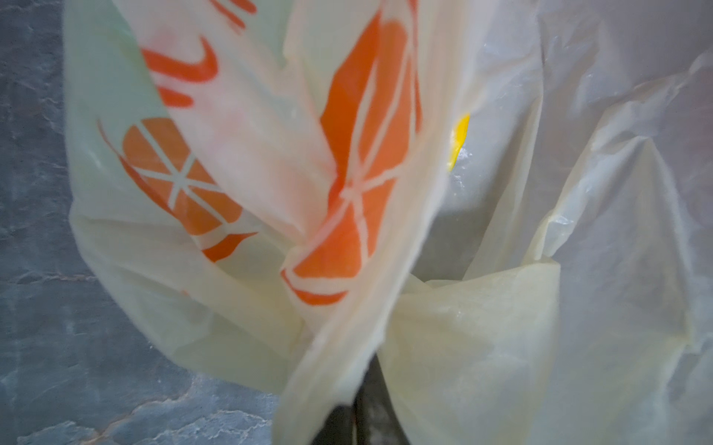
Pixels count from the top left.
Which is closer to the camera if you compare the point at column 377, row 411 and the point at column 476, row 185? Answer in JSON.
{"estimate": "point at column 377, row 411"}
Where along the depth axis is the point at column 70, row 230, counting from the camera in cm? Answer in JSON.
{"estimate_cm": 10.8}
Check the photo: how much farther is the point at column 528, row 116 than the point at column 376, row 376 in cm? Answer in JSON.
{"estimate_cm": 8.5}
